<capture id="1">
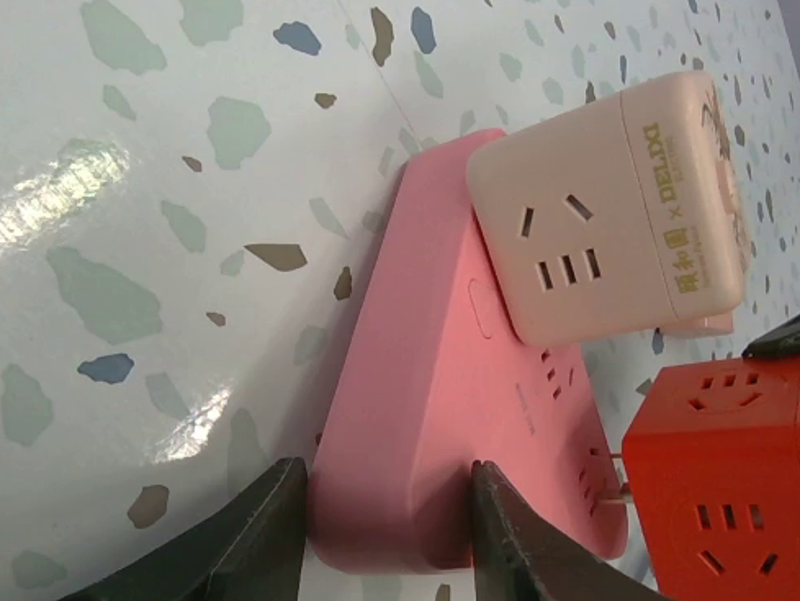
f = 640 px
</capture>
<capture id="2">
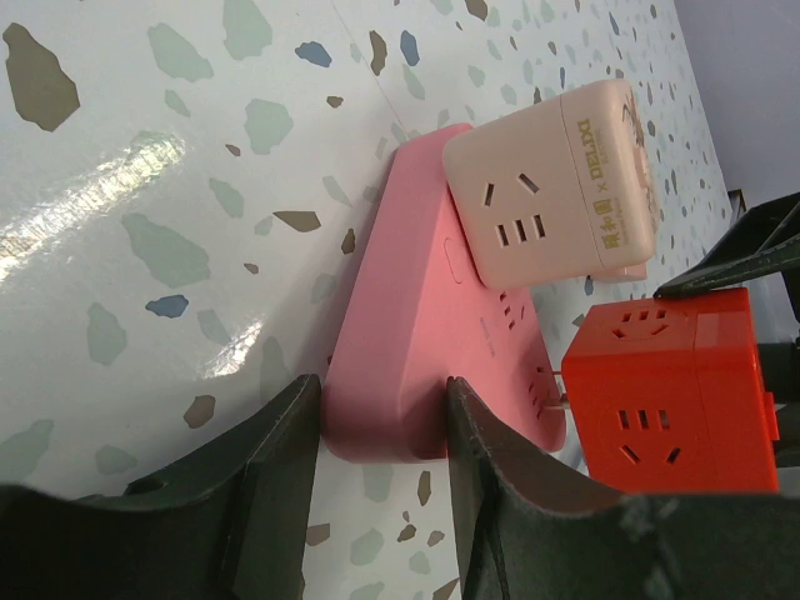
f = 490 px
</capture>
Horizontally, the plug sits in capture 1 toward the right.
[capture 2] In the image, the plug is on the right.
